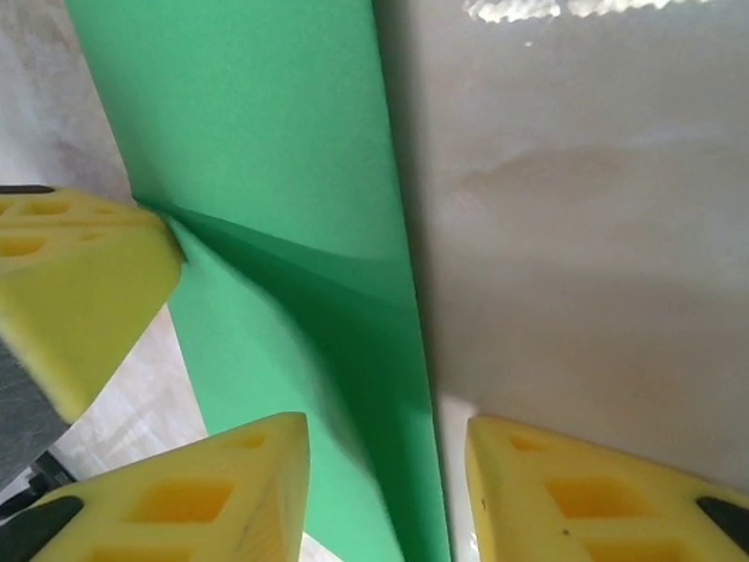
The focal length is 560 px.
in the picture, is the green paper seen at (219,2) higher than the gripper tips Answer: yes
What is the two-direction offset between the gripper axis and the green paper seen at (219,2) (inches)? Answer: left: 1.1 in, then up: 2.6 in
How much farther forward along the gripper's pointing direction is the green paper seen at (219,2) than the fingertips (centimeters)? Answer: 2.6 cm
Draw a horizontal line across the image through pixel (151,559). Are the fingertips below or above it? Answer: above
